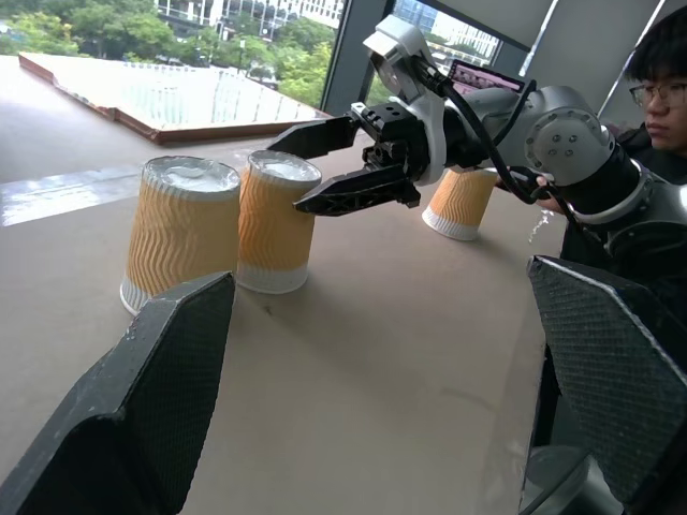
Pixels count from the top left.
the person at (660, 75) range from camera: 81.6 centimetres
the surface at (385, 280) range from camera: 37.1 centimetres
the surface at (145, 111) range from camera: 53.6 centimetres
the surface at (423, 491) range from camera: 20.4 centimetres
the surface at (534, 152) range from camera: 33.6 centimetres
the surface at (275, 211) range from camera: 28.2 centimetres
